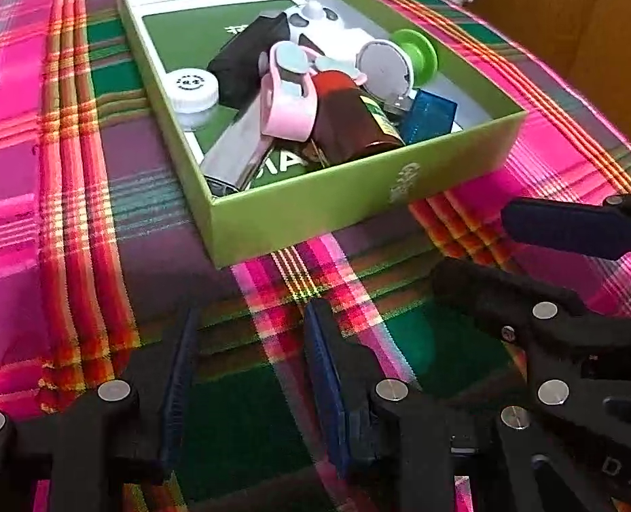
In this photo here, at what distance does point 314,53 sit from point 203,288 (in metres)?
0.126

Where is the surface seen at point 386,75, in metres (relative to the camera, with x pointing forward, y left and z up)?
(0.193, -0.038, 0.088)

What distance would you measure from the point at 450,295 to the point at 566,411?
6.8 centimetres

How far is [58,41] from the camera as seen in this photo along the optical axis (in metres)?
0.220

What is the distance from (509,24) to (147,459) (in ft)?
3.722

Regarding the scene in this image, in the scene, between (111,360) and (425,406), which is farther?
(111,360)

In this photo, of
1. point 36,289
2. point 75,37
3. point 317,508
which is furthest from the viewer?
point 75,37

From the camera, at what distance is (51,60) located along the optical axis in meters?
0.205

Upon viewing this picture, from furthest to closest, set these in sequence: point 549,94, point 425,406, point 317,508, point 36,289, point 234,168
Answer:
point 549,94
point 234,168
point 36,289
point 317,508
point 425,406

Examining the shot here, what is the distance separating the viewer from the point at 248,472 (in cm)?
10.4

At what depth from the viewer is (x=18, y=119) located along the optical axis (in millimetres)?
170

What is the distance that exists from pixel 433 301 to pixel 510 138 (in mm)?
88

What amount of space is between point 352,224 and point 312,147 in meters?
0.042

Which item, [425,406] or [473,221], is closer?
[425,406]

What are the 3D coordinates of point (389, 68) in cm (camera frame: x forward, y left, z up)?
(19.0, -3.9, 9.1)

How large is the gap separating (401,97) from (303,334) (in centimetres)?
12.7

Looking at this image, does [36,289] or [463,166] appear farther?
[463,166]

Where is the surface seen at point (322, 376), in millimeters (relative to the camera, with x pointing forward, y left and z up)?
(96, -2, -28)

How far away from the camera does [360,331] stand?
0.135 meters

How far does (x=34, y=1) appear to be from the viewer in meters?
0.263

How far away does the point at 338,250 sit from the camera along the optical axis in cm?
15.2

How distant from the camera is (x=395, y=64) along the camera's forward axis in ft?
0.613

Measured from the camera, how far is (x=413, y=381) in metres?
0.126
